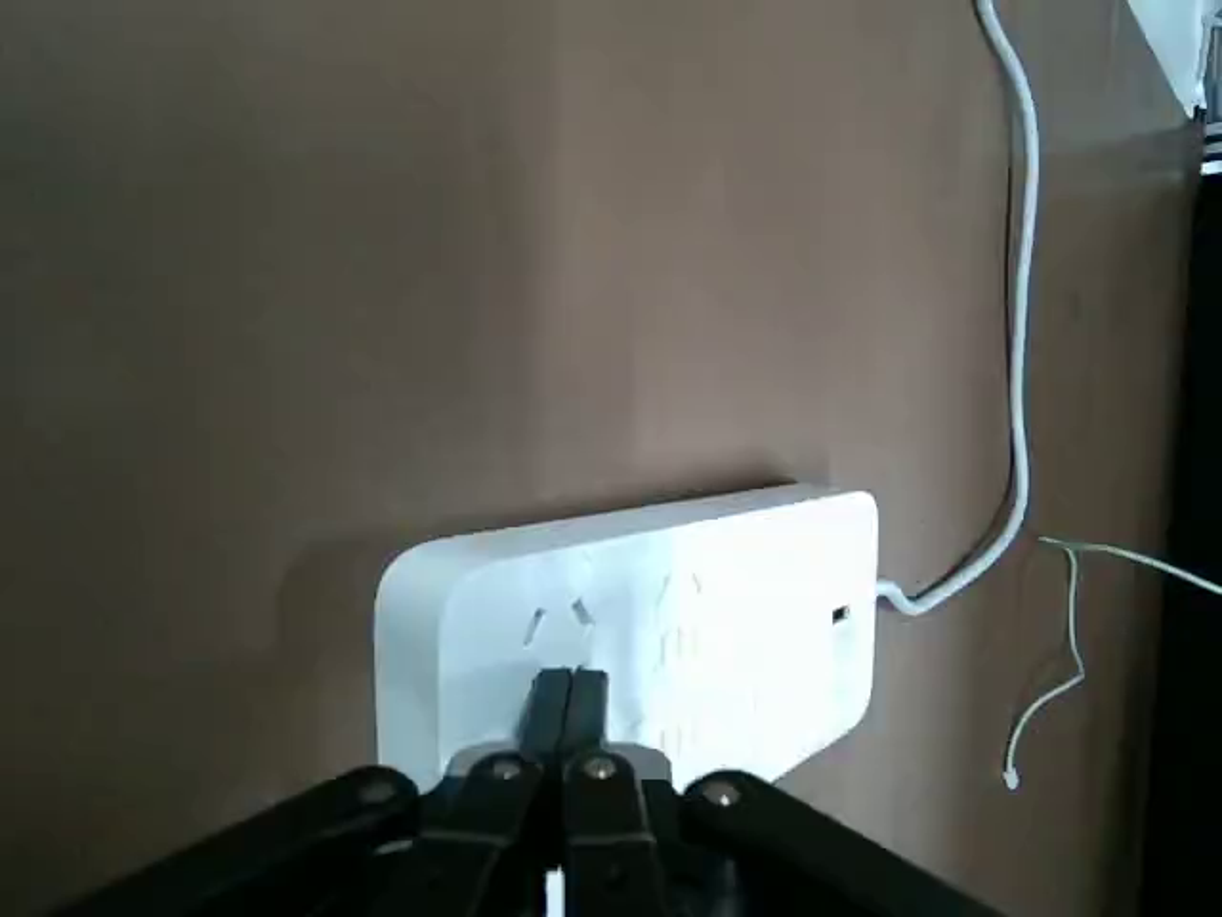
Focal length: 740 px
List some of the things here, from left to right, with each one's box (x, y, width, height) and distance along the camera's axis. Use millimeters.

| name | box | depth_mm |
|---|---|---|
| white plastic object | [374, 485, 504, 304] | 210 |
| thin white string | [1002, 537, 220, 254] | 600 |

